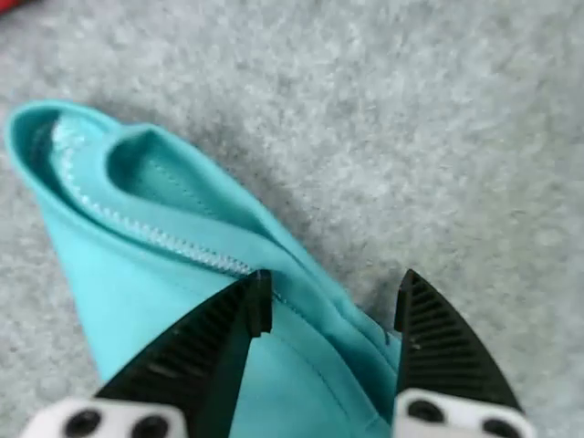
1. How far off is the stitched teal hem located at x=173, y=246 from whoever took this picture?
5 inches
2. Where along the depth axis is point x=321, y=297, counting from the camera?
5 inches
3. From this vantage point, how far off is point x=404, y=72?
5 inches
4. More than 2 inches between the camera and point x=115, y=391? Reply YES or NO.
YES
